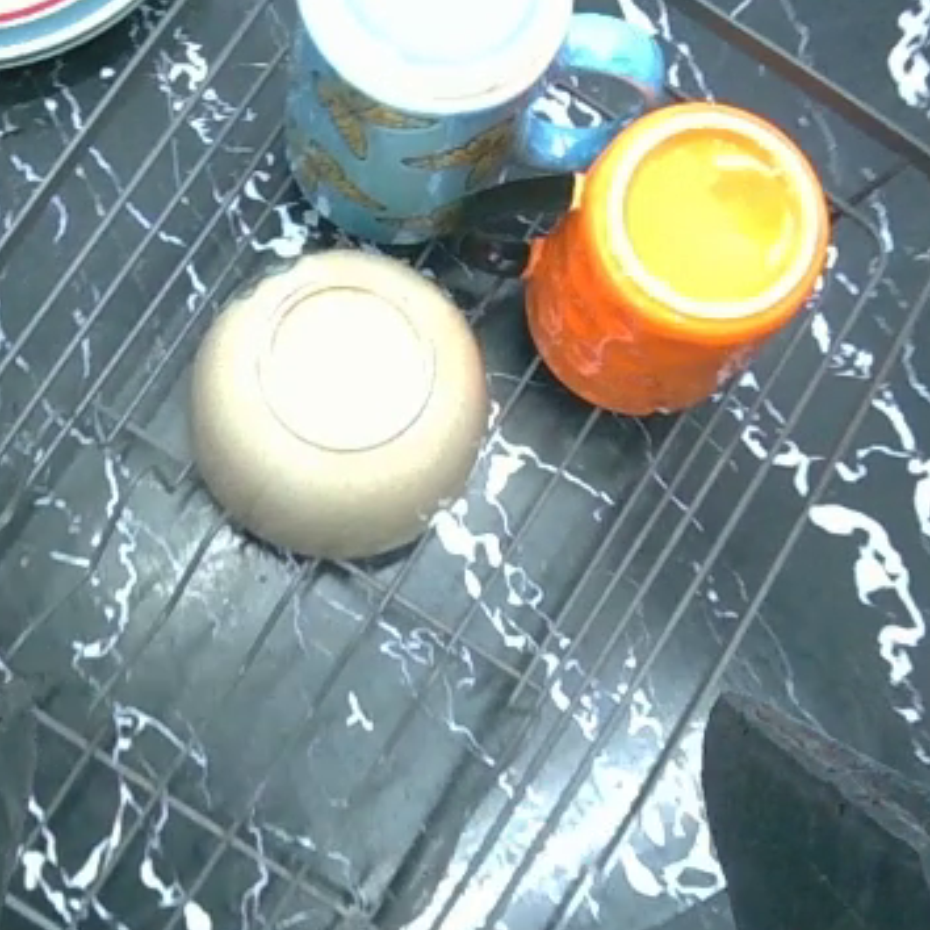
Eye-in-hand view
> I need the width of the small orange cup. Give it in mm. Just the number.
77
> The bowl — how wide is it in reality (mm)? Just the number.
101
> The small orange cup length (mm)? Just the number.
109
> How much distance separates the camera from the small orange cup (mm)? Just the number.
361
> Checking: how far is the rack from my camera right now (mm)? Just the number.
449
